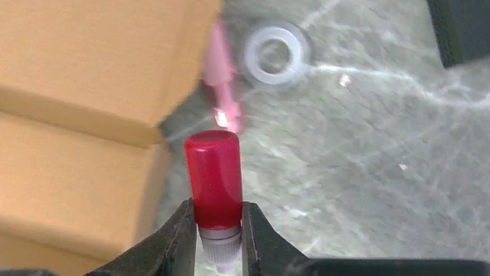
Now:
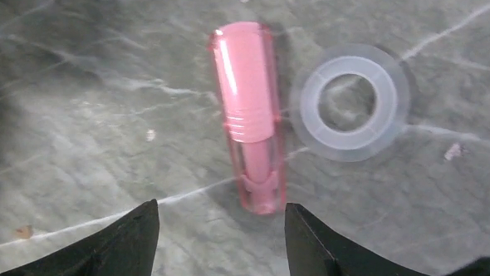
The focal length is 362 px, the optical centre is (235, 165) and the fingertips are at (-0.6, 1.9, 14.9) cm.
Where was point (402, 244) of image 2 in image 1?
[328, 147]
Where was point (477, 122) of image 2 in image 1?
[354, 60]
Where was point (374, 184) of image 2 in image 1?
[301, 108]
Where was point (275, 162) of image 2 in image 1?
[236, 101]
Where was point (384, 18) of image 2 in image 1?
[286, 6]
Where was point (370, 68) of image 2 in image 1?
[284, 34]
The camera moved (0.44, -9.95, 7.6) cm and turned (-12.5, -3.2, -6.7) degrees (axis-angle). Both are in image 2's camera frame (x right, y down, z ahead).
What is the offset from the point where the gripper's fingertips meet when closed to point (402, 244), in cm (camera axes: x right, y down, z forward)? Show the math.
In image 1: (328, 147)
Lens distortion: small
With the camera's turn undone = (328, 147) rotated by (12.5, 3.2, 6.7) degrees = (360, 78)
Disparity in y = 78 − 244 = -166 px
Pixels from centre = 78 − 165 = -87 px
Depth = (focal length × move down − pixels from centre × move ahead) / disparity = (362 × (-9.95) − (-87) × 7.6) / (-166) = (-3601.9 − (-661.2)) / (-166) = -2940.7 / (-166) = 17.7 cm
Right of the camera = (x − centre x) × depth / focal length = (402 − 235) × 17.7 / 362 = 8.2 cm
Down from the camera = (y − centre y) × depth / focal length = (244 − 165) × 17.7 / 362 = 3.9 cm
Offset = (right, down, depth) − fingertips = (8.2, 3.9, 17.7) − (-0.6, 1.9, 14.9) = (8.8, 2.0, 2.8) cm
If I closed now, would that point be between the fingertips? no
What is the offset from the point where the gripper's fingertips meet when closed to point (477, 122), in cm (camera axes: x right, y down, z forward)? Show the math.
In image 1: (354, 60)
Lens distortion: small
With the camera's turn undone = (354, 60) rotated by (12.5, 3.2, 6.7) degrees = (407, -18)
Disparity in y = -18 − 122 = -140 px
Pixels from centre = -18 − 165 = -183 px
Depth = (focal length × move down − pixels from centre × move ahead) / disparity = (362 × (-9.95) − (-183) × 7.6) / (-140) = (-3601.9 − (-1390.8)) / (-140) = -2211.1 / (-140) = 15.8 cm
Right of the camera = (x − centre x) × depth / focal length = (477 − 235) × 15.8 / 362 = 10.6 cm
Down from the camera = (y − centre y) × depth / focal length = (122 − 165) × 15.8 / 362 = -1.9 cm
Offset = (right, down, depth) − fingertips = (10.6, -1.9, 15.8) − (-0.6, 1.9, 14.9) = (11.2, -3.8, 0.9) cm
If I closed now, would that point be between the fingertips? no
